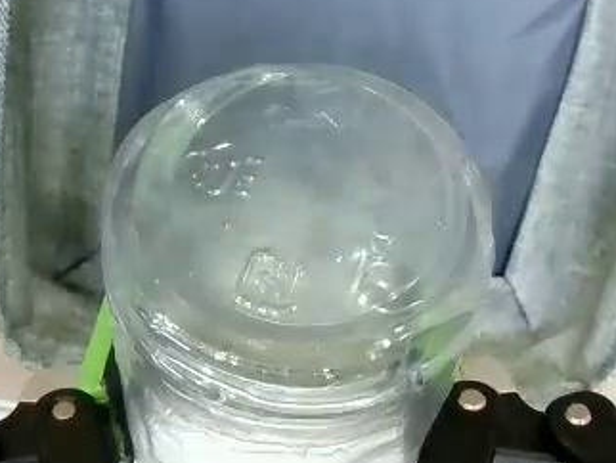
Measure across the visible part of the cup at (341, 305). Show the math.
Physical size: about 5.9 cm
Endpoints: (110, 309), (483, 303)
Size in the image = sqrt((483 - 110)^2 + (309 - 303)^2) = 373 px
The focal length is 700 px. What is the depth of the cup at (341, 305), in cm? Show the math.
Distance from the camera = focal length * physical size / size in the image = 700 * 5.9 / 373 = 11.1 cm
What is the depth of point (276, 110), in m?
0.117
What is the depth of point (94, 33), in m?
0.291
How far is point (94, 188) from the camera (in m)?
0.317
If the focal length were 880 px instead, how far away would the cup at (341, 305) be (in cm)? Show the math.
Distance from the camera = focal length * physical size / size in the image = 880 * 5.9 / 373 = 13.9 cm
